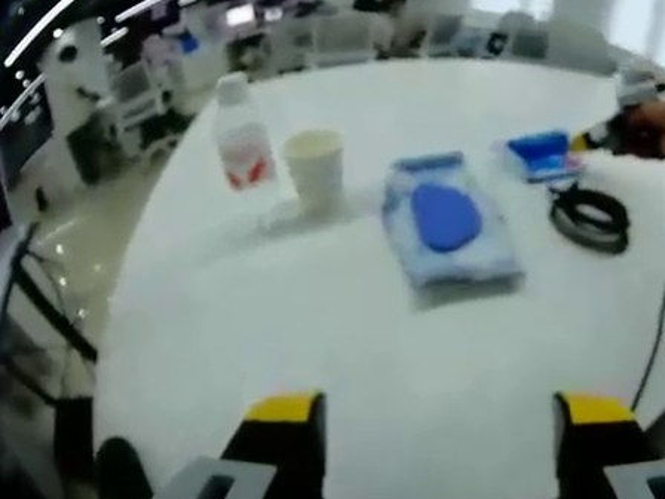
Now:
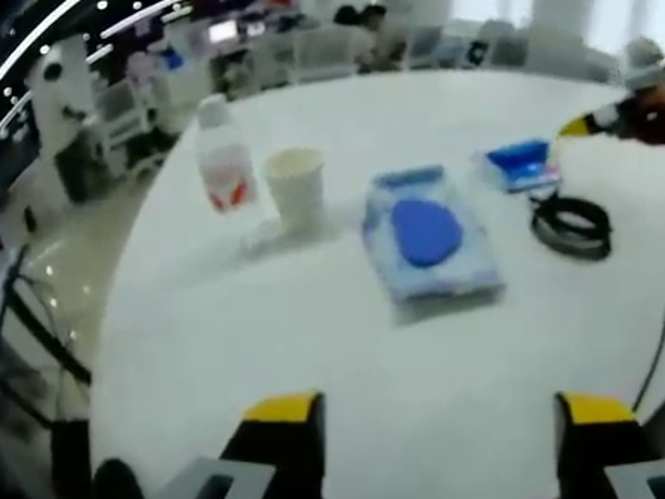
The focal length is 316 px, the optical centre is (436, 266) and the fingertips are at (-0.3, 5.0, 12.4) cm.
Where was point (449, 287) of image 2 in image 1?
[467, 273]
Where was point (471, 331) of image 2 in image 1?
[488, 319]
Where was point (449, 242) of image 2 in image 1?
[468, 229]
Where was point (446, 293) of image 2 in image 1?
[465, 279]
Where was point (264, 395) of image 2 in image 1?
[269, 390]
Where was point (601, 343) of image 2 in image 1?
[614, 339]
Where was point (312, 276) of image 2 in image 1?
[330, 258]
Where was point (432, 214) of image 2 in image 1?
[452, 200]
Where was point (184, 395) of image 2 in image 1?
[195, 374]
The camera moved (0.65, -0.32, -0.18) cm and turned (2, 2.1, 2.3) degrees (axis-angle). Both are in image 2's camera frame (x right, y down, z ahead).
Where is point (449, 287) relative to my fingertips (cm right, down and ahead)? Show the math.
Match in image 1: (467, 273)
Lens distortion: small
With the camera's turn undone = (467, 273) rotated by (-2, -2.1, -2.3) degrees = (456, 283)
Disparity in x = 456 - 449 = 7 px, too small to triangulate
Depth by eye ≈ 28.0 cm
Right of the camera = (x - centre x) · depth / focal length = (449 - 436) · 28.0 / 316 = 1.2 cm
Down from the camera = (y - centre y) · depth / focal length = (287 - 266) · 28.0 / 316 = 1.9 cm
From the fingertips = (right, down, depth) - fingertips = (1.2, 1.9, 28.0) - (-0.3, 5.0, 12.4) = (1.5, -3.1, 15.6) cm
Would closing now pinch that exact spot? no
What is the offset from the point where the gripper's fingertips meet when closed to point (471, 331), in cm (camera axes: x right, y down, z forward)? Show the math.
Match in image 1: (488, 319)
Lens distortion: small
With the camera's turn undone = (488, 319) rotated by (-2, -2.1, -2.3) degrees = (479, 328)
Disparity in x = 479 - 471 = 8 px, too small to triangulate
Depth by eye ≈ 26.8 cm
Right of the camera ≈ 3.0 cm
Down from the camera ≈ 5.7 cm
From the fingertips = (right, down, depth) - fingertips = (3.0, 5.7, 26.8) - (-0.3, 5.0, 12.4) = (3.3, 0.7, 14.4) cm
Would closing now pinch that exact spot? no
